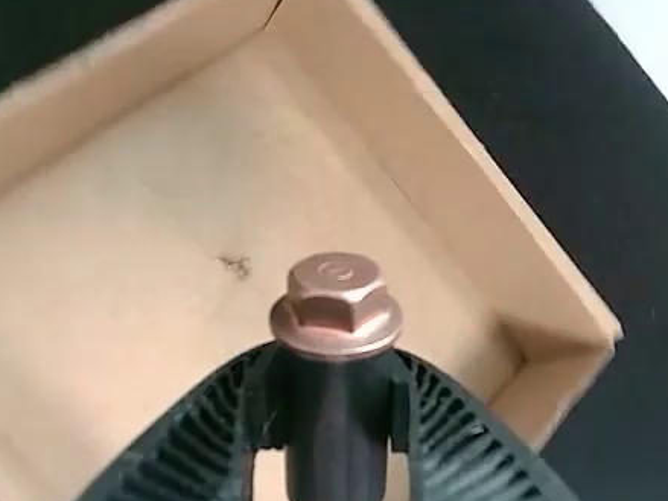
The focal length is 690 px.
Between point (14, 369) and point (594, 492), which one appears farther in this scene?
point (594, 492)

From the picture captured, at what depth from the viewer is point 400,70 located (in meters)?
0.222

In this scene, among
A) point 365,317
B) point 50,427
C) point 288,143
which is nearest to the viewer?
point 365,317

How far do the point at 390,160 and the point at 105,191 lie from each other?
9.8 cm

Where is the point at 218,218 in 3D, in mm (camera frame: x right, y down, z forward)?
(-38, -11, 230)

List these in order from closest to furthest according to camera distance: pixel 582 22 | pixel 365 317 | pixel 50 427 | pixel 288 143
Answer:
1. pixel 365 317
2. pixel 50 427
3. pixel 288 143
4. pixel 582 22

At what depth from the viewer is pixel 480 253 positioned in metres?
0.250

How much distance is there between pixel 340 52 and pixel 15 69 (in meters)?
0.102

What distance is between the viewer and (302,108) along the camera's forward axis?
0.825ft

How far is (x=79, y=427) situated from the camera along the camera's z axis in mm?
198

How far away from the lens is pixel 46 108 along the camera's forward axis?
0.595ft

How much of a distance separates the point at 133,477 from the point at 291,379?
3.1 centimetres

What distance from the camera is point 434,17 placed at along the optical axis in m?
0.288

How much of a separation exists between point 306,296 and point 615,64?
0.271 meters

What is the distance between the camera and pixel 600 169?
11.89 inches

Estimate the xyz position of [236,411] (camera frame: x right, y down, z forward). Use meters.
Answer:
(-0.015, 0.025, 0.107)

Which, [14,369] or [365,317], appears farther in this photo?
[14,369]

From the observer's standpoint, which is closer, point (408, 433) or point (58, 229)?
point (408, 433)

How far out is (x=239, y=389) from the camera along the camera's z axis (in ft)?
0.368

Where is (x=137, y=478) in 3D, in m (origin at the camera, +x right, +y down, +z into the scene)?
(-0.026, 0.030, 0.092)

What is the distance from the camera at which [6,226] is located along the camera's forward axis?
0.203m

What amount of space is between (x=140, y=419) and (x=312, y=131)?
11.5 cm

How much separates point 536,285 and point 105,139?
0.152m
